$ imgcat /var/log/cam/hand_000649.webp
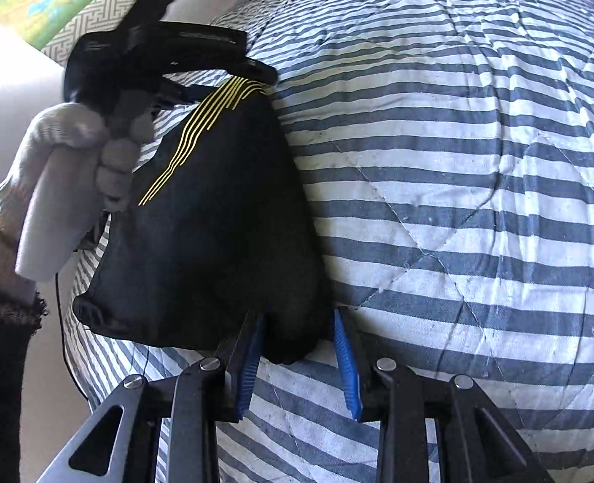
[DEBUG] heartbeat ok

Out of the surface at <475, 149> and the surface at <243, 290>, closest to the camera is the surface at <475, 149>.
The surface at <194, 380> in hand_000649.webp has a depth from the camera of 6.6 centimetres.
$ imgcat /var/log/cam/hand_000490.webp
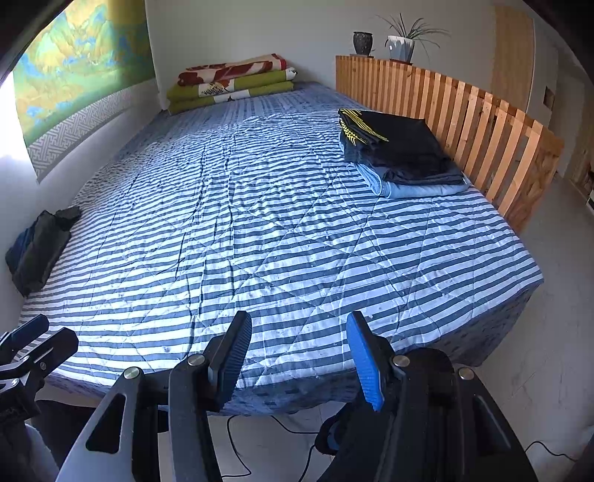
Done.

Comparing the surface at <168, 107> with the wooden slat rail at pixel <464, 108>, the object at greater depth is the surface at <168, 107>.
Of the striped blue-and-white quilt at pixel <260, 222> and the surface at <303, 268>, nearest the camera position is the surface at <303, 268>.
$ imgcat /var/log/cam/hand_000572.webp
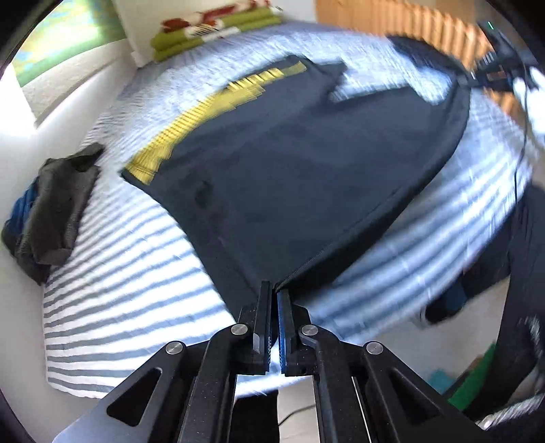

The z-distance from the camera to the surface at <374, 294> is 15.3 centimetres.
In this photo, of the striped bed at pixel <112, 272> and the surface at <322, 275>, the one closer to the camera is the surface at <322, 275>.
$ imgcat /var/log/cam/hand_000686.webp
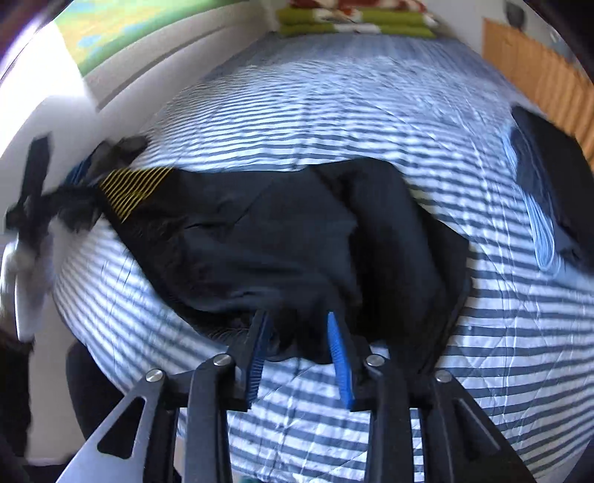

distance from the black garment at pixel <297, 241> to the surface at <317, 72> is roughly 54.0 centimetres
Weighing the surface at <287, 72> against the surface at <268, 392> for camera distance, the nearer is the surface at <268, 392>.
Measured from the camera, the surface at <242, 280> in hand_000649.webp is 15.0 centimetres away.
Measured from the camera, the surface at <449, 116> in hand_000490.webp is 49.4 centimetres away.
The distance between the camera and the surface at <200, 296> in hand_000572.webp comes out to 17.6 centimetres.
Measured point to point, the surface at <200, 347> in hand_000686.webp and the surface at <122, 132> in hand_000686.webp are 81.8 centimetres apart.
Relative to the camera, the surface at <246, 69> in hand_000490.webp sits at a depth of 106.7 centimetres.
